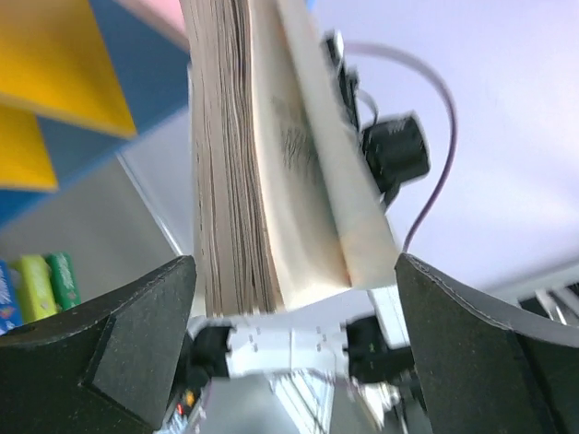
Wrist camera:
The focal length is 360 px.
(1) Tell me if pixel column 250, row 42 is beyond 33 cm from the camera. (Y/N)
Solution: N
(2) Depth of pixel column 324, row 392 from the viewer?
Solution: 117.7 cm
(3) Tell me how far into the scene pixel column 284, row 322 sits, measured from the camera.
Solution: 93.7 cm
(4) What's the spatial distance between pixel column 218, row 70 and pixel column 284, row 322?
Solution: 82.7 cm
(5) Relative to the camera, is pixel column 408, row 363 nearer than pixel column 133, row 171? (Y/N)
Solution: Y
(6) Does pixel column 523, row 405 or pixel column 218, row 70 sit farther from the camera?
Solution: Pixel column 218, row 70
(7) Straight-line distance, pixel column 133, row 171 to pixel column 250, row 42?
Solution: 71.7 cm
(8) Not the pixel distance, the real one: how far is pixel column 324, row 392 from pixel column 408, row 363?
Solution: 75.1 cm
